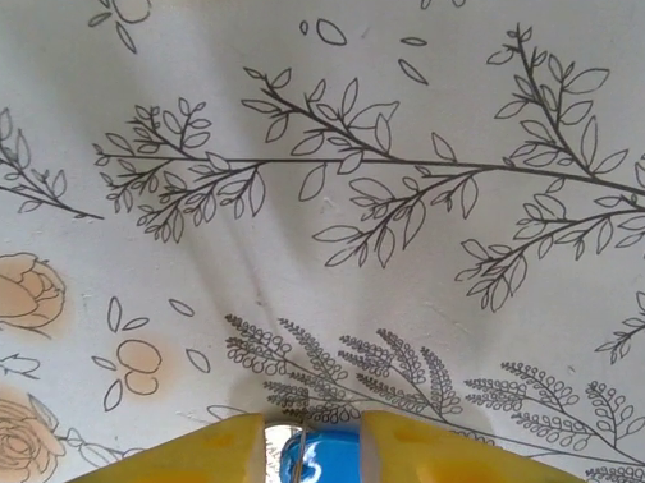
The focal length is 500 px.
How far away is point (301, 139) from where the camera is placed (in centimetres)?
8.2

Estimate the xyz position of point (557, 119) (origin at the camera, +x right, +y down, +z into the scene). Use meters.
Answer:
(0.038, -0.020, 0.081)

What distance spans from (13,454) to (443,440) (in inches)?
3.72

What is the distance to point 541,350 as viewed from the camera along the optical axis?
9.7 cm

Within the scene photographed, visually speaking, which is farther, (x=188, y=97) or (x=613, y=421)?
(x=613, y=421)

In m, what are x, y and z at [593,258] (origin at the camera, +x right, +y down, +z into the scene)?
(0.048, 0.003, 0.090)

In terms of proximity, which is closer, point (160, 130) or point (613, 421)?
point (160, 130)

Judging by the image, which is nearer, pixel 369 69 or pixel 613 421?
pixel 369 69

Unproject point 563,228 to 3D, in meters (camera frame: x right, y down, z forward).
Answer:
(0.042, -0.002, 0.088)

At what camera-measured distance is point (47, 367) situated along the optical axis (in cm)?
9.9

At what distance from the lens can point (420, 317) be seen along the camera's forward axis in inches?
3.71

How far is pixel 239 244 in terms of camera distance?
0.089 meters

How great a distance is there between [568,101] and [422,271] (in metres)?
0.036

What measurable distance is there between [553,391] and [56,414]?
0.103m

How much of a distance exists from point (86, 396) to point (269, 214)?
5.7 centimetres

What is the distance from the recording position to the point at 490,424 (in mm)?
103

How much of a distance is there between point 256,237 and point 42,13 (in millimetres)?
49

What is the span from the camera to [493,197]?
8.6 centimetres

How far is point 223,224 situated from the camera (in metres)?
0.088

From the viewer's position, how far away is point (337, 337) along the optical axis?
0.315 feet

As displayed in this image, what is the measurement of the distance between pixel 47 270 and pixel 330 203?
54 millimetres
